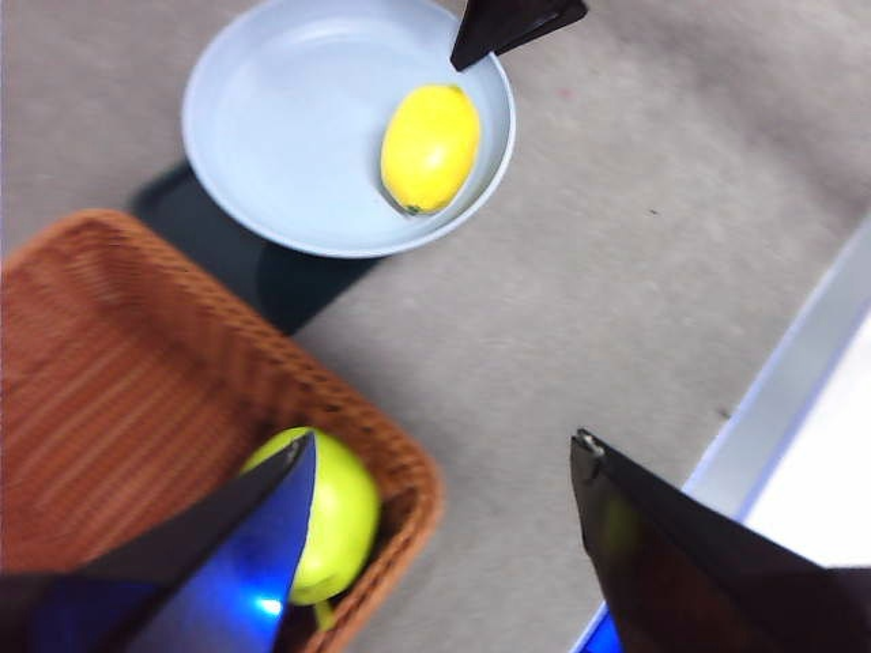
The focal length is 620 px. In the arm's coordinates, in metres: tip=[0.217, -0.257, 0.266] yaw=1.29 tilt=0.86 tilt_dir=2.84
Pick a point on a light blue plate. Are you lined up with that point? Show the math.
Light blue plate: at (294, 91)
Going straight down, the gripper lands at: (438, 587)
Offset right in the image ≈ -0.117 m
Offset up in the image ≈ 0.366 m
Image right, in the arm's axes = (cos(yaw), sin(yaw)) = (cos(1.29), sin(1.29)) = (0.277, 0.961)
Image up, in the arm's axes = (-sin(yaw), cos(yaw)) = (-0.961, 0.277)
Move = offset right × image right + offset up × image up = -0.117 × (0.277, 0.961) + 0.366 × (-0.961, 0.277) = (-0.384, -0.011) m
Goal = tip + move = (0.217, -0.257) + (-0.384, -0.011) = (-0.167, -0.268) m
Length of the move = √((-0.384)² + (-0.011)²) = 0.384 m
Lined up (within 0.02 m)? 0.384 ≥ 0.02, so no
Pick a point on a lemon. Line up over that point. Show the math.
Lemon: at (433, 129)
Going straight down, the gripper lands at: (438, 587)
Offset right in the image ≈ -0.004 m
Offset up in the image ≈ 0.286 m
Image right, in the arm's axes = (cos(yaw), sin(yaw)) = (cos(1.29), sin(1.29)) = (0.277, 0.961)
Image up, in the arm's axes = (-sin(yaw), cos(yaw)) = (-0.961, 0.277)
Move = offset right × image right + offset up × image up = -0.004 × (0.277, 0.961) + 0.286 × (-0.961, 0.277) = (-0.276, 0.075) m
Goal = tip + move = (0.217, -0.257) + (-0.276, 0.075) = (-0.059, -0.182) m
Length of the move = √((-0.276)² + 0.075²) = 0.286 m
Lined up before moving (within 0.02 m)? 0.286 ≥ 0.02, so no
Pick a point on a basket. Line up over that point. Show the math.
Basket: at (146, 381)
Going straight down, the gripper lands at: (438, 587)
Offset right in the image ≈ -0.187 m
Offset up in the image ≈ 0.120 m
Image right, in the arm's axes = (cos(yaw), sin(yaw)) = (cos(1.29), sin(1.29)) = (0.277, 0.961)
Image up, in the arm's axes = (-sin(yaw), cos(yaw)) = (-0.961, 0.277)
Move = offset right × image right + offset up × image up = -0.187 × (0.277, 0.961) + 0.120 × (-0.961, 0.277) = (-0.167, -0.146) m
Goal = tip + move = (0.217, -0.257) + (-0.167, -0.146) = (0.050, -0.403) m
Length of the move = √((-0.167)² + (-0.146)²) = 0.222 m
Lined up before moving (within 0.02 m)? 0.222 ≥ 0.02, so no
